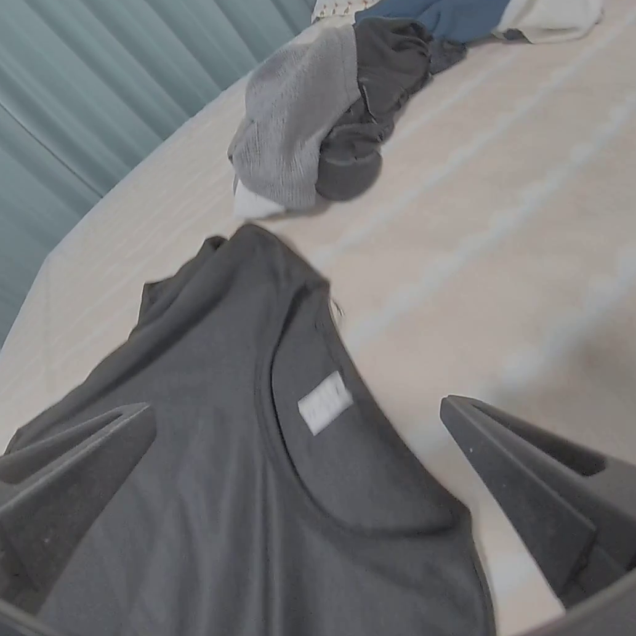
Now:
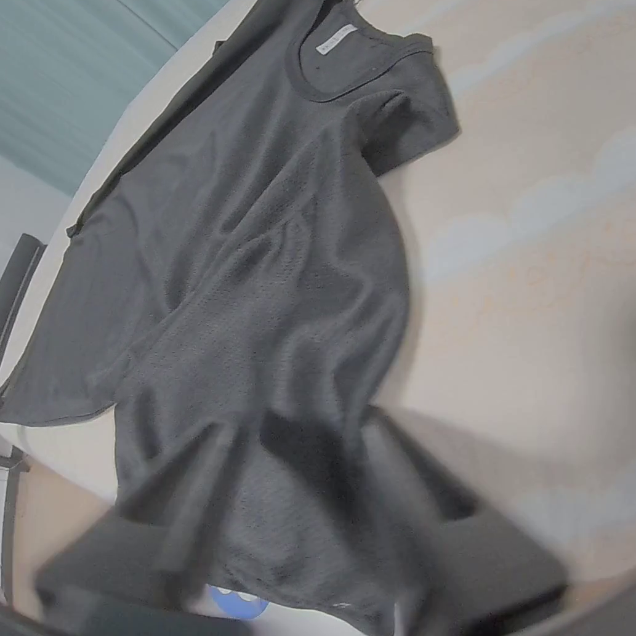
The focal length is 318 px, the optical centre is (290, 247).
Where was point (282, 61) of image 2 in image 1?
[251, 402]
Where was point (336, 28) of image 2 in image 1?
[318, 371]
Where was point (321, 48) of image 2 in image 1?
[306, 412]
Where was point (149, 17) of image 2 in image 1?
[68, 160]
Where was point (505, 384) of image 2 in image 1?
out of view
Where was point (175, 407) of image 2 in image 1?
out of view
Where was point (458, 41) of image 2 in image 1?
hidden
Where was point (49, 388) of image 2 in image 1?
out of view
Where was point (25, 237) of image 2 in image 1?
out of view
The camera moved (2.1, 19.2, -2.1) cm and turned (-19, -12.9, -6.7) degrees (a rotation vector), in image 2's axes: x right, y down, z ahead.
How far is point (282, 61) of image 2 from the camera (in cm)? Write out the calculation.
Same point in image 1: (251, 402)
Lens distortion: too large to triangulate
Depth by eye ≈ 24.4 cm
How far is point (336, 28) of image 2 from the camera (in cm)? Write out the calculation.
Same point in image 1: (318, 371)
Lens distortion: too large to triangulate
Depth by eye ≈ 22.3 cm
